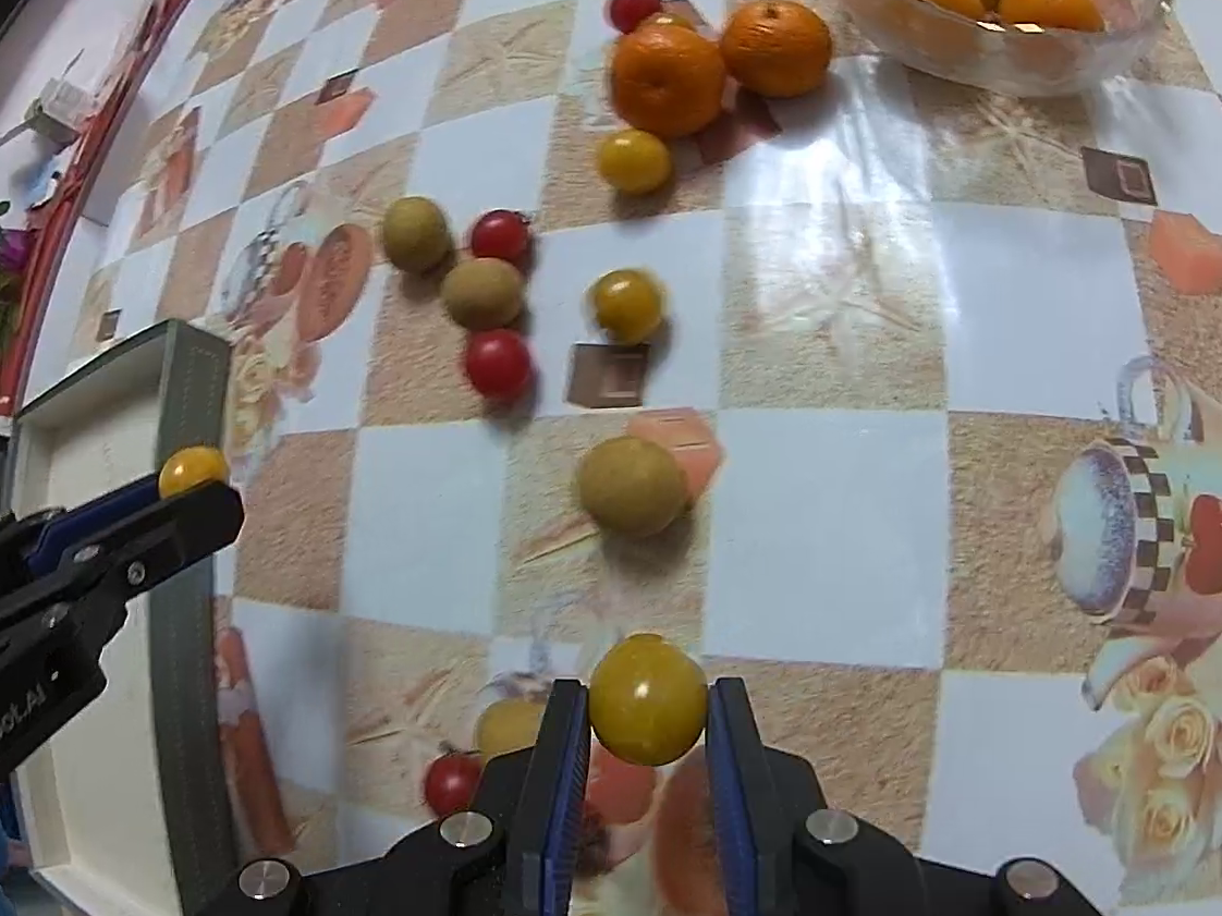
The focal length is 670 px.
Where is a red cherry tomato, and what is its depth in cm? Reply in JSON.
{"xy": [499, 367], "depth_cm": 18.7}
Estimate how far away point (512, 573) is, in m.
0.20
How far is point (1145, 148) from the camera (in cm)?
14.4
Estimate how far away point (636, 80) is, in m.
0.17
